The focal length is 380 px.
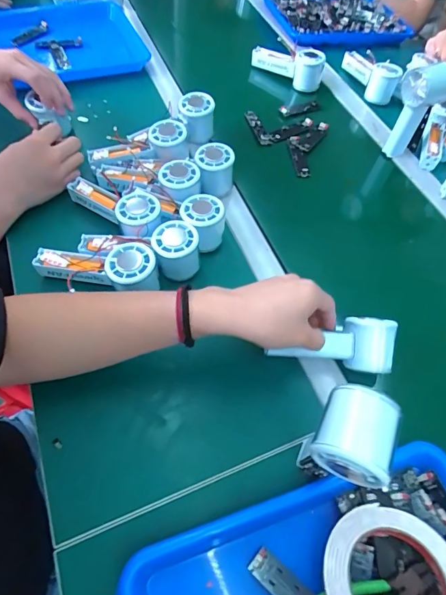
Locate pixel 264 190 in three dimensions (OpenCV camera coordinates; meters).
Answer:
(0.115, -0.296, 1.044)

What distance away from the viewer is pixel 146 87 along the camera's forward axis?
0.722m

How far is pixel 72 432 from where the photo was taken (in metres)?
0.397

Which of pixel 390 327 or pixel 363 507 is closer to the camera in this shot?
pixel 363 507

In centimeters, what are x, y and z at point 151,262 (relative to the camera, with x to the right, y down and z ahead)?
(-8.3, -4.1, 44.1)

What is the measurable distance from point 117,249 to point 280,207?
64.3 centimetres

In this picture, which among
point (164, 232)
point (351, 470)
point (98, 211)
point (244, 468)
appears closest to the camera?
point (351, 470)

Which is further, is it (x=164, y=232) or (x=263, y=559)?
(x=164, y=232)

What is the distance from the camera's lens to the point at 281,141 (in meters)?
0.690

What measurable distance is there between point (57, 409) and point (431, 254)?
70.1cm

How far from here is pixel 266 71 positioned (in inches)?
32.13

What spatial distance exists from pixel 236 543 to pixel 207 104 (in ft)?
1.953

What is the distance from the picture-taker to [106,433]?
1.328ft

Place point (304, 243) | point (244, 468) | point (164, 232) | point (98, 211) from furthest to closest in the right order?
point (304, 243)
point (98, 211)
point (164, 232)
point (244, 468)

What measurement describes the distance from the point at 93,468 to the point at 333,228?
72.2 cm

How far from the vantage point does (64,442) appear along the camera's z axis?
392 millimetres

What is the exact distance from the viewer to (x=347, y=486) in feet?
1.243

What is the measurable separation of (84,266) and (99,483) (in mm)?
243

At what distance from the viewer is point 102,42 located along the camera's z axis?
78.2cm

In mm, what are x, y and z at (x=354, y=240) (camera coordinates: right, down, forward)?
(303, -131, 871)

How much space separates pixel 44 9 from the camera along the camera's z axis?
824 mm

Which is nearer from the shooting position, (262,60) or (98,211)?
(98,211)

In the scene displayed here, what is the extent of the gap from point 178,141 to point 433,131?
451 mm
